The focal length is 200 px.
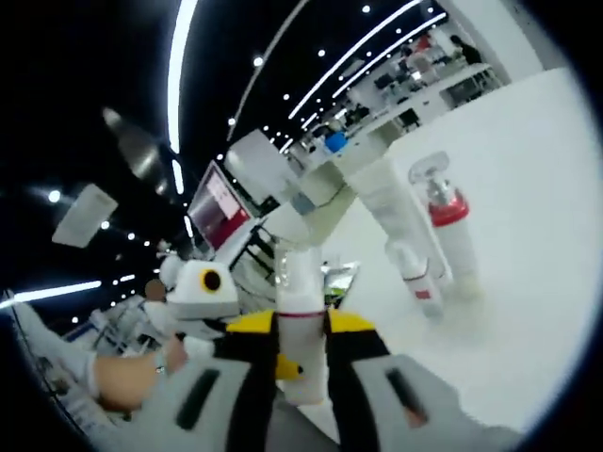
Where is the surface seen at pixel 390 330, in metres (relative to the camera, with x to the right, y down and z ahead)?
(0.117, 0.139, 0.215)

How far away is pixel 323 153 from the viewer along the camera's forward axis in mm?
3330

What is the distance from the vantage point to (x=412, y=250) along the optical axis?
0.518 ft

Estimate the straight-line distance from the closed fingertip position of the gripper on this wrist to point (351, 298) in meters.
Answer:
0.225

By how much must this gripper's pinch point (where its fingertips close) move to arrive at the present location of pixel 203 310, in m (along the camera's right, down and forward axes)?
(-0.112, 0.032, 0.043)

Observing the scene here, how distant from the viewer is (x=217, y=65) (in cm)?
200.9

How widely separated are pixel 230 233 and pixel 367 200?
22.88 inches

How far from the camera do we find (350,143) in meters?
2.679

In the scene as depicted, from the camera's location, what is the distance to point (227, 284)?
0.202 m

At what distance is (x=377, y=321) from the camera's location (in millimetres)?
245

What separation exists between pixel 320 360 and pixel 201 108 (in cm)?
383.6

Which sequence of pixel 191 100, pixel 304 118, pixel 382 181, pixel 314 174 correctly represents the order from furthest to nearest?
pixel 304 118 > pixel 314 174 > pixel 191 100 > pixel 382 181

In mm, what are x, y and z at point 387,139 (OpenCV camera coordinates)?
(1300, -1292, 2603)

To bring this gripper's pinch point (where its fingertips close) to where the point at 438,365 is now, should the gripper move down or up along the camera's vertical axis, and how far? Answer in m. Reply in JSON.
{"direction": "down", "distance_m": 0.090}

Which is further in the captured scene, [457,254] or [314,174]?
[314,174]

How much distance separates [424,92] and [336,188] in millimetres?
2459

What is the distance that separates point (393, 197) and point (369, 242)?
27.5cm

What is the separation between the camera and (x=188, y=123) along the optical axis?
111.15 inches

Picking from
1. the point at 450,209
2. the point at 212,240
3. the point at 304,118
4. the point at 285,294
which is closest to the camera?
the point at 285,294

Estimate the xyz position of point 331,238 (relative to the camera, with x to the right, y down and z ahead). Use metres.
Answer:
(0.089, 0.043, 0.601)

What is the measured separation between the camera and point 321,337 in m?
0.099

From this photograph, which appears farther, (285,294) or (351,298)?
(351,298)

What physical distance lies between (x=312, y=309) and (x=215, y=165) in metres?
0.597

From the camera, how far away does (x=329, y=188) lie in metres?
3.783

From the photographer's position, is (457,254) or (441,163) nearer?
(441,163)

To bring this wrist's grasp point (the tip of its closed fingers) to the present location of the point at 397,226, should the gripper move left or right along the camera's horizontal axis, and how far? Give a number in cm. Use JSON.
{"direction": "right", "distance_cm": 8.3}

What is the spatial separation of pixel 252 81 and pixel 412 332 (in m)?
3.821
